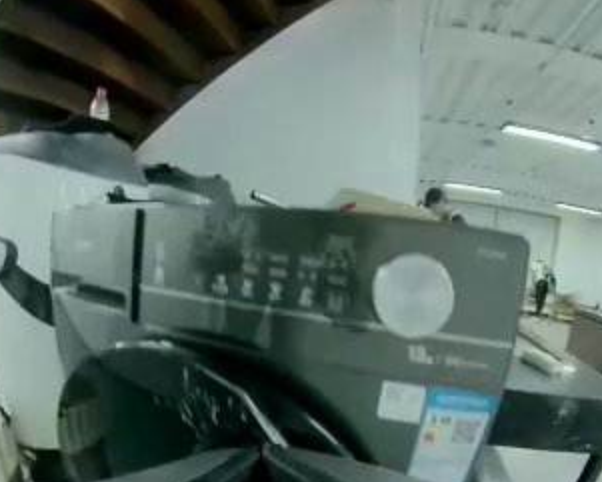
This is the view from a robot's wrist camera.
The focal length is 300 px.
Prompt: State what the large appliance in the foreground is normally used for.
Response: Washing clothes.

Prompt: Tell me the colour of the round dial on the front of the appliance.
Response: The round dial is silver.

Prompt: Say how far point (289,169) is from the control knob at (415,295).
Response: 1.605 metres

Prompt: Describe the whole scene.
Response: A dark grey front-loading washing machine fills most of the view, with a round dial, a control panel and stickers on its front. Behind it are a white wall and the underside of a brown stepped structure, with a bottle standing on a surface at the upper left. To the right is a bright room with ceiling lights, tables and people in the background.

